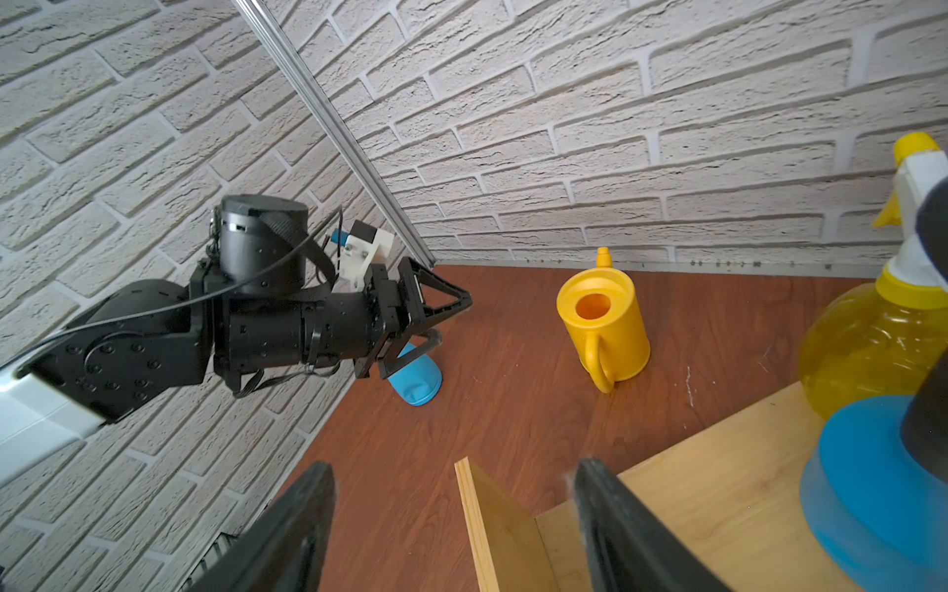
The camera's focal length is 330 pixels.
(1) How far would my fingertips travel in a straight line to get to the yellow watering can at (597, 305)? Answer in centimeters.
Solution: 39.0cm
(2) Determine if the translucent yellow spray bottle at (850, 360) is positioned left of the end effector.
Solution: no
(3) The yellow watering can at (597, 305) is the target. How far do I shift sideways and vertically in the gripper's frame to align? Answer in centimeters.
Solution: 18.1cm to the right / 12.3cm down
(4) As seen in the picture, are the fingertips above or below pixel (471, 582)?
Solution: above
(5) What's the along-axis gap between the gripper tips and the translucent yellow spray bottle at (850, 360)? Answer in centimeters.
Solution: 13.3cm
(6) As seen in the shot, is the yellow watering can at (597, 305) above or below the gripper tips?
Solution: above
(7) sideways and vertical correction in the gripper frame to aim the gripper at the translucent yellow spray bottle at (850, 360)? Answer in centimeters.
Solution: 28.3cm to the right / 6.2cm down
